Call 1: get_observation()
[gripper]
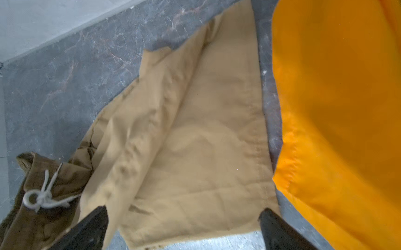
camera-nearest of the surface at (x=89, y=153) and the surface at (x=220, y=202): The surface at (x=220, y=202).
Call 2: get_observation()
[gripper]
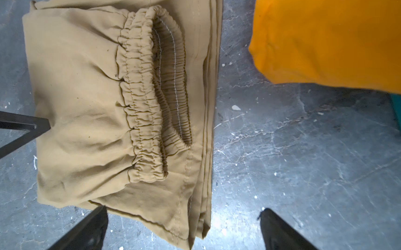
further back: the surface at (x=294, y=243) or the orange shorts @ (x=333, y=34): The orange shorts @ (x=333, y=34).
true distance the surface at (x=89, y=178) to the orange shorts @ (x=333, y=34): 25.3 centimetres.
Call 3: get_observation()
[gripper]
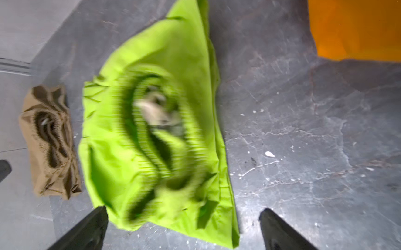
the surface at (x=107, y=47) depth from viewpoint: 29.0 centimetres.
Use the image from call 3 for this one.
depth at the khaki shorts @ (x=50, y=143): 37.7 centimetres.
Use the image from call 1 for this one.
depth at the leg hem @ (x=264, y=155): 22.3 centimetres.
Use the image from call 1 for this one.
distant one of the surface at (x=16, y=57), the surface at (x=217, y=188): The surface at (x=16, y=57).
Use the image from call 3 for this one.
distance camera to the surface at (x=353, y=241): 15.8 centimetres.
